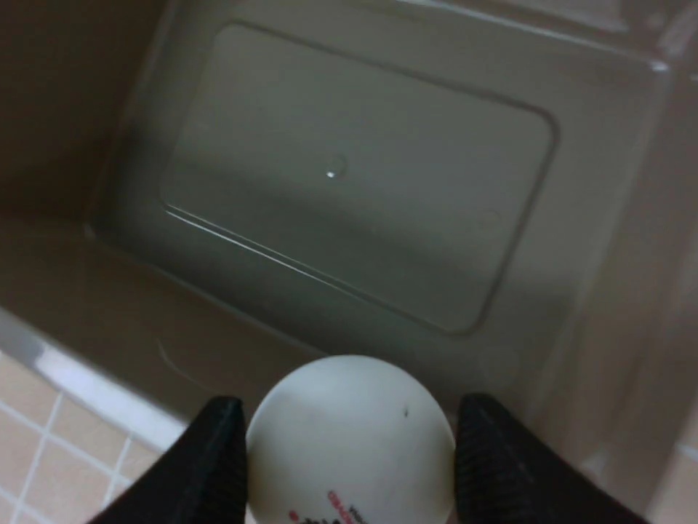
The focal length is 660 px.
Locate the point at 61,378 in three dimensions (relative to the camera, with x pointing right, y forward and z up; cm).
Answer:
(-10.0, 22.6, -4.1)

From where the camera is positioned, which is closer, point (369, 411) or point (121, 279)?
point (369, 411)

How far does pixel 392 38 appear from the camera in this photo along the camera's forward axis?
30.3 cm

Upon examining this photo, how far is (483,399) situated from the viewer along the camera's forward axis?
112 millimetres

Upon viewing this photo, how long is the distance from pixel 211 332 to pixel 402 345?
82 millimetres

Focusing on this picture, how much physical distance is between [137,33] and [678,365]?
0.957 ft

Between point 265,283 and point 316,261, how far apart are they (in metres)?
0.027

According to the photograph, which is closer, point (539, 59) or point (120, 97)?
point (539, 59)

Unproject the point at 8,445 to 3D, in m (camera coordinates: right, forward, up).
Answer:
(-0.180, 0.344, -0.097)

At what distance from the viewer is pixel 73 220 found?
0.337 metres

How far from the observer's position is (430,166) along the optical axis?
289 millimetres

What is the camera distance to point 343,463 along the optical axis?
10.6 cm

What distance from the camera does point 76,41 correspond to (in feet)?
1.028

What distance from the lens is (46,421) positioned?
1.109ft

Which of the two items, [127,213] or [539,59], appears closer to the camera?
[539,59]

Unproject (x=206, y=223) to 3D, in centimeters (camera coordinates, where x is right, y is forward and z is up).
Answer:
(-7.0, 32.1, 1.9)

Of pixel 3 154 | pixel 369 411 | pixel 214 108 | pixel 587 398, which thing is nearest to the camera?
pixel 369 411

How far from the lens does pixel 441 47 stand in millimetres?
294

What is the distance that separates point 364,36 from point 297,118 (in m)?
0.048

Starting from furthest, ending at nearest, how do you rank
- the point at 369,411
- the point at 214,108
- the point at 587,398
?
the point at 214,108 → the point at 587,398 → the point at 369,411

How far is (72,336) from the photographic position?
239 millimetres

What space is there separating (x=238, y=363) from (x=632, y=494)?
0.491 feet
